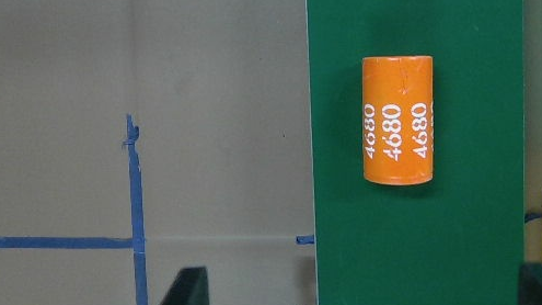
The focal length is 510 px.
(1) In the picture, do the jaws of the gripper sit to the left or to the right of the cylinder located at column 398, row 82?
Solution: left
(2) If the gripper were moved 200 millimeters forward, would its fingertips stop short of the cylinder located at column 398, row 82? True or false?
Solution: false
